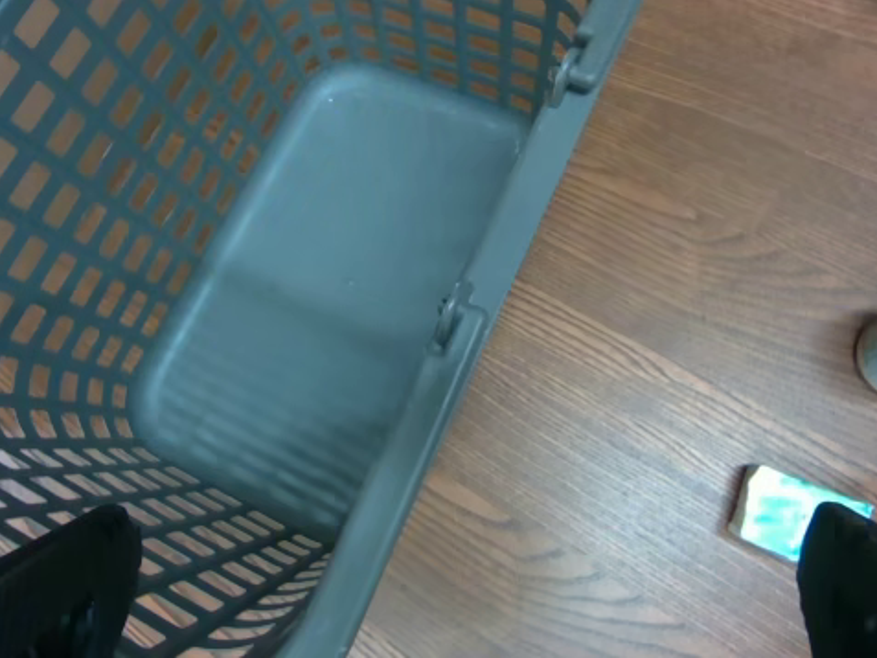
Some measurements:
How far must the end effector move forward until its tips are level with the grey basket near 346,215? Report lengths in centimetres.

40.4 centimetres

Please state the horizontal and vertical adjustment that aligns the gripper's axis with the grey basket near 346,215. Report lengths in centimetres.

Left by 8.8 centimetres, down by 5.9 centimetres

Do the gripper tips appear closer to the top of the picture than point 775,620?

Yes

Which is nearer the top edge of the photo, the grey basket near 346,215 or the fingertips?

The grey basket near 346,215

